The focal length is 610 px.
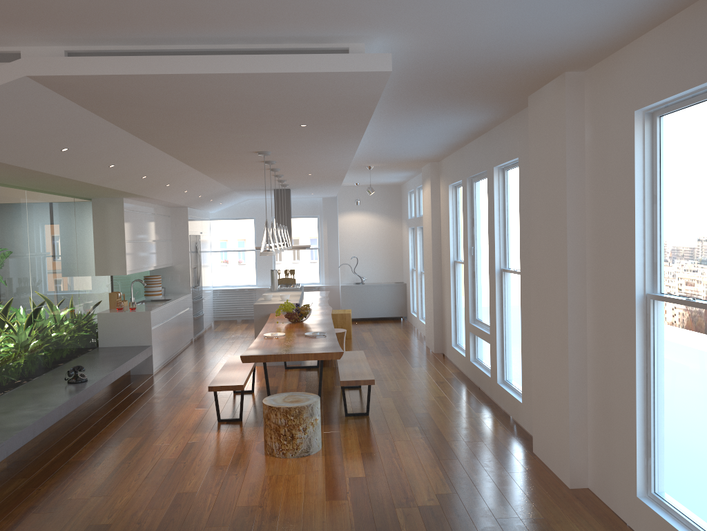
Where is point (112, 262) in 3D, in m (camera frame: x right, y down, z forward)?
(-3.07, -0.04, 7.80)

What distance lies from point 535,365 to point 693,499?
1.67 metres

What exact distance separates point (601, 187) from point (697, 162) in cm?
78

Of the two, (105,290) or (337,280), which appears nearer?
(105,290)

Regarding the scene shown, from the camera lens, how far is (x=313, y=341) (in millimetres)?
5840

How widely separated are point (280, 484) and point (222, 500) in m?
0.43

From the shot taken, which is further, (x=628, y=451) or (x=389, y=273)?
(x=389, y=273)

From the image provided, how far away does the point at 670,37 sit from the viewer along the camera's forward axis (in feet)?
9.70

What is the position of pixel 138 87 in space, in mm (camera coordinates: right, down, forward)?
(-1152, -952, 3279)

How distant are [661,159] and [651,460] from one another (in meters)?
1.64

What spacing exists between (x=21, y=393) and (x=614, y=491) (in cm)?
491

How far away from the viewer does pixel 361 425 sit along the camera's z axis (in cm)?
550

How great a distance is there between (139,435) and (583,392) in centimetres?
373

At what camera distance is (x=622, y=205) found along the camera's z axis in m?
3.48

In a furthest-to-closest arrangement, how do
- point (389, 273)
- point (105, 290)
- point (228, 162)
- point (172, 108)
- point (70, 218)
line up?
point (389, 273), point (105, 290), point (70, 218), point (228, 162), point (172, 108)

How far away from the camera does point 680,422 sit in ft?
10.2

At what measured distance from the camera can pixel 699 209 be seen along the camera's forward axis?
297 centimetres

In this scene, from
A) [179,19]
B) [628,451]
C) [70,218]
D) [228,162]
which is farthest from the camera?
[70,218]

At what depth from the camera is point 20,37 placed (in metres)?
2.98

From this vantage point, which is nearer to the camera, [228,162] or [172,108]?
[172,108]

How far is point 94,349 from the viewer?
769 centimetres

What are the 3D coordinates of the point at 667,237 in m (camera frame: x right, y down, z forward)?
(1.66, -0.15, 3.24)

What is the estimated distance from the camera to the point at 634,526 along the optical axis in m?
3.45
